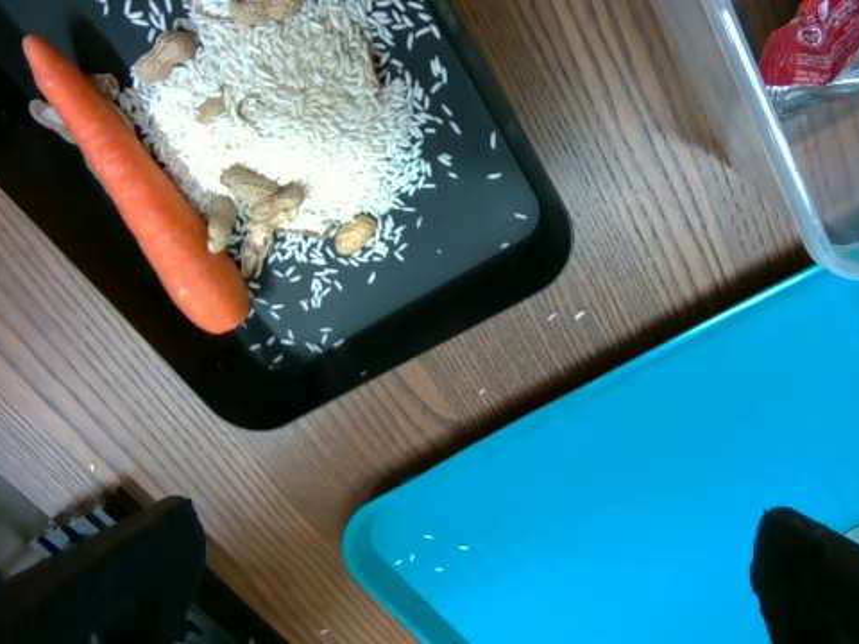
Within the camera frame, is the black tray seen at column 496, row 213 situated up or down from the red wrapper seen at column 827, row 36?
Down
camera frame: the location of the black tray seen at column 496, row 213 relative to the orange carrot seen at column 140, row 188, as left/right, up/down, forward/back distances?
5.9 inches to the right, 0.2 inches down, 1.0 inches forward
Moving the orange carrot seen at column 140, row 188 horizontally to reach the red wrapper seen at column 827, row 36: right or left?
Right
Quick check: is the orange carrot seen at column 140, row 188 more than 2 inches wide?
No
